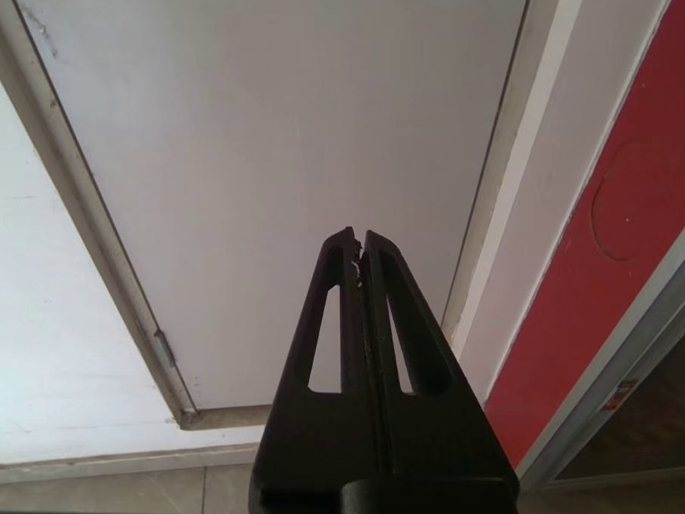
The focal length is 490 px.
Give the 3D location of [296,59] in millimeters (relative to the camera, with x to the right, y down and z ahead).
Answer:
(-50, -214, 535)

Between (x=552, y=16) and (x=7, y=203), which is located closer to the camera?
(x=552, y=16)

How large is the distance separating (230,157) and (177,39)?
151 mm

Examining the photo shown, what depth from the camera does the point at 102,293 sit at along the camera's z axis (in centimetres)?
74.7

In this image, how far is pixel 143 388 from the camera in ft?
3.135

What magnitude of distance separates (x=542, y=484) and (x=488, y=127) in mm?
679

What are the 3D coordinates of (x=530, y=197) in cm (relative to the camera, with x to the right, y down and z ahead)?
(24.3, -7.7, 64.9)

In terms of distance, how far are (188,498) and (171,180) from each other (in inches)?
33.49

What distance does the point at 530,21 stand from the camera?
20.76 inches

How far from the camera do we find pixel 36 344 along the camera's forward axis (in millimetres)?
831

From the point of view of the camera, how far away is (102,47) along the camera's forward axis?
1.660 ft

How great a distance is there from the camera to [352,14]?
50.6cm

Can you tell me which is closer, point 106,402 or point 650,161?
point 650,161

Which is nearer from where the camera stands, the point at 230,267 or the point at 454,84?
the point at 454,84

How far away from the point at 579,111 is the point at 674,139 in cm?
10.5

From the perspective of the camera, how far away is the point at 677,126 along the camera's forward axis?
48.5 centimetres

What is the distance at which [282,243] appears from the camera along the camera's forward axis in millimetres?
731
